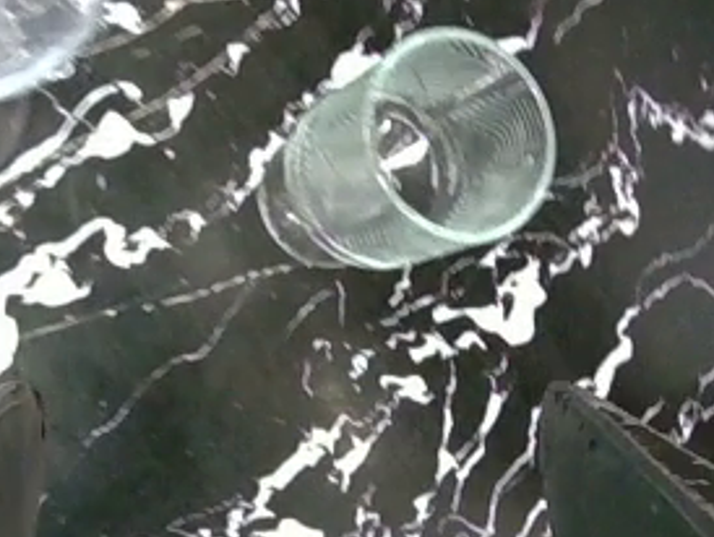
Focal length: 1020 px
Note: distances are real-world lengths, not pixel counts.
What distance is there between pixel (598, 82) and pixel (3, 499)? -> 41.3 cm
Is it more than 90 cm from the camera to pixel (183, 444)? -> no
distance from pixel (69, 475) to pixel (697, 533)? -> 31.2 cm
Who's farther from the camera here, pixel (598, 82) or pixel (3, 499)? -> pixel (598, 82)
